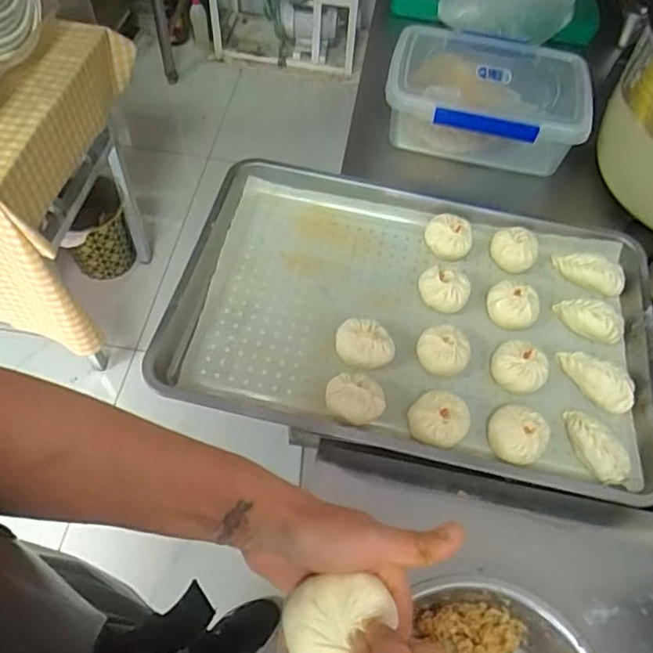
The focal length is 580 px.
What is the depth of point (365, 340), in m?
0.68
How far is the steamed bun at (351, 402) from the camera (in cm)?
65.9
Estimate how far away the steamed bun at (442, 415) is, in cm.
64.9
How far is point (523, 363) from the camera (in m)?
0.68
